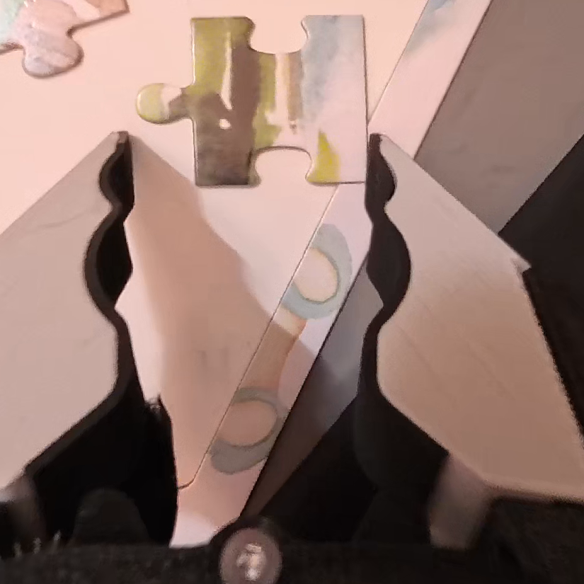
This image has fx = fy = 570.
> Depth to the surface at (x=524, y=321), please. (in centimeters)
8.6 centimeters
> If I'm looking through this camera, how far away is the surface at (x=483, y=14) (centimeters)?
15.1 centimeters
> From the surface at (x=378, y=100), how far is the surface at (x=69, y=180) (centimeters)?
8.7 centimeters
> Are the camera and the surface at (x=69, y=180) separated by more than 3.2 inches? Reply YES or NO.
YES
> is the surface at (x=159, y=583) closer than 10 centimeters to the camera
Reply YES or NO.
YES
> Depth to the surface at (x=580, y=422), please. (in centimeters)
7.4 centimeters
